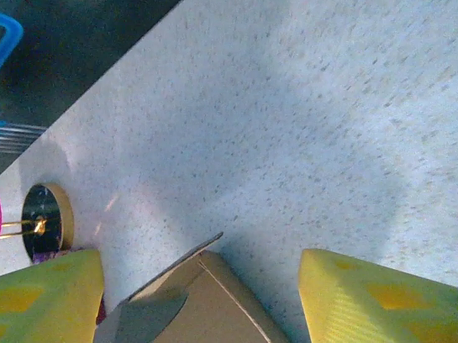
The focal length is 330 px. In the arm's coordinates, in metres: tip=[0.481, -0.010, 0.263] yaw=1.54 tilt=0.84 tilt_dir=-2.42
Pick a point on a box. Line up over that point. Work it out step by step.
Box: pixel (219, 313)
Where the gripper would land: (370, 207)
Error right in the image: about -0.158 m
Error up in the image: about -0.122 m
Image right, in the arm's axes = (cos(yaw), sin(yaw)) = (cos(1.54), sin(1.54)) = (0.031, 1.000)
Image up, in the arm's axes = (-sin(yaw), cos(yaw)) = (-1.000, 0.031)
Move = error right * image right + error up * image up = -0.158 * (0.031, 1.000) + (-0.122) * (-1.000, 0.031) = (0.117, -0.162) m
Target = tip + move = (0.481, -0.010) + (0.117, -0.162) = (0.598, -0.172) m
Length of the move = sqrt(0.117^2 + (-0.162)^2) = 0.200 m
Lined up to begin with (within 0.02 m)? 0.200 >= 0.02, so no
